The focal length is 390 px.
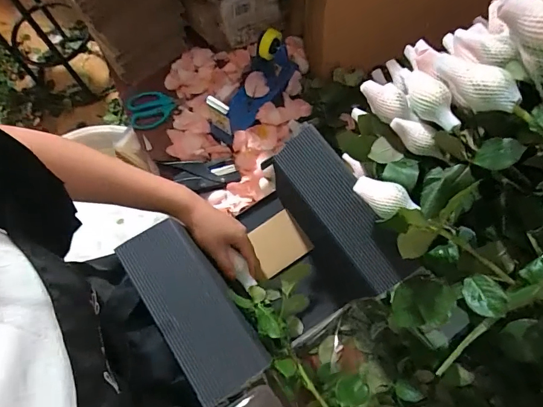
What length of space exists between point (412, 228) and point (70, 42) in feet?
6.038

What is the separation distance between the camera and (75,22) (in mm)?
1685

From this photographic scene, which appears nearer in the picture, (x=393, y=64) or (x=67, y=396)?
(x=67, y=396)

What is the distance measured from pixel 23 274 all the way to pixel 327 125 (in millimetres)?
562

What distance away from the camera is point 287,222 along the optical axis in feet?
2.060

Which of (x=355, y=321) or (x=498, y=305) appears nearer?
(x=498, y=305)

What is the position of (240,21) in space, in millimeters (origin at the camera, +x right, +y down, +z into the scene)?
(-57, -331, 703)

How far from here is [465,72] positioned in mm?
360

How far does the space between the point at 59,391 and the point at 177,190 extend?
0.335 metres

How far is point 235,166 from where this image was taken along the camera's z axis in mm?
671

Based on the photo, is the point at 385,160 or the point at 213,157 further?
the point at 213,157

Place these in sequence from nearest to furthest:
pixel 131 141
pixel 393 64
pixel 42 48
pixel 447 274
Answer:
pixel 447 274
pixel 393 64
pixel 131 141
pixel 42 48

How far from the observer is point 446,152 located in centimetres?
41.3

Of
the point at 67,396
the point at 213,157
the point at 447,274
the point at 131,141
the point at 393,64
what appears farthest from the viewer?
the point at 131,141

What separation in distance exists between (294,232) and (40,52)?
172.4 centimetres

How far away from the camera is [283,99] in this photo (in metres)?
0.711

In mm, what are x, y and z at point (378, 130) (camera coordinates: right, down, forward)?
(131, -90, 476)

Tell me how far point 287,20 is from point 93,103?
47.95 inches

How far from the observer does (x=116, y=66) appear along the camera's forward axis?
27.57 inches

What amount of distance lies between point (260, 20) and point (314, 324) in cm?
54.2

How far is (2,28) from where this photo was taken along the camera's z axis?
1824 mm

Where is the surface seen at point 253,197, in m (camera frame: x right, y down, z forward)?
(-0.031, -0.010, 0.649)

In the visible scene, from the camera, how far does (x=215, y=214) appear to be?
537 millimetres
